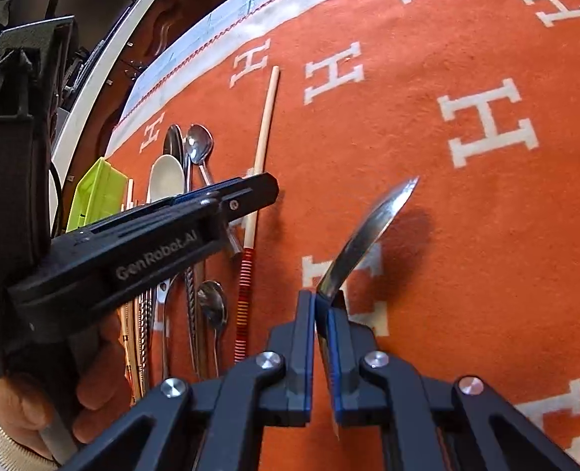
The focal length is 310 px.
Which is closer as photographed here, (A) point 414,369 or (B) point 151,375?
(A) point 414,369

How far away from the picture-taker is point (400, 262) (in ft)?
0.439

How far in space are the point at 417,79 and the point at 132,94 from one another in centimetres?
57.6

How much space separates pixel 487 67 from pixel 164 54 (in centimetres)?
55.9

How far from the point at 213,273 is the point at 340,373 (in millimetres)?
148

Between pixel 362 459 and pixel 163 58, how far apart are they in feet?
2.060

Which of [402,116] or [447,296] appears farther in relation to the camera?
[402,116]

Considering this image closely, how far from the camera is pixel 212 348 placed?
0.631 ft

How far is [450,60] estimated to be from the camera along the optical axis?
0.459 ft

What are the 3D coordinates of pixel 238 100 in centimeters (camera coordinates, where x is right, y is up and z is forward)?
(-4.8, 11.8, 25.0)

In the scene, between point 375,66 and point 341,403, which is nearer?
point 341,403

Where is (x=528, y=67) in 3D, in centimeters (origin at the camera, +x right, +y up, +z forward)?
(12.7, 9.0, 10.9)

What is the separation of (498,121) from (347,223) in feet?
0.312

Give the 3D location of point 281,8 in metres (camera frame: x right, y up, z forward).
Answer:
(-0.016, 0.244, 0.265)

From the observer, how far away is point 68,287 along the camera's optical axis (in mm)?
74

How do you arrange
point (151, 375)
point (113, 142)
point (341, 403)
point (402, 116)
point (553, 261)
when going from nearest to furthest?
1. point (341, 403)
2. point (553, 261)
3. point (402, 116)
4. point (151, 375)
5. point (113, 142)

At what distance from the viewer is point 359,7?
0.196m

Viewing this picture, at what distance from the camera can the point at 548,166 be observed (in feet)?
0.324

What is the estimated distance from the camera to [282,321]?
0.541 ft

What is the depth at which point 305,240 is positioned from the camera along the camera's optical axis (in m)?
0.169

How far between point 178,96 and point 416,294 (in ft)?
1.157

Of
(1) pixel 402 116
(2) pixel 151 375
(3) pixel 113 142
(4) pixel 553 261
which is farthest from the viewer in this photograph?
(3) pixel 113 142

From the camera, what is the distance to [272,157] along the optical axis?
0.665ft
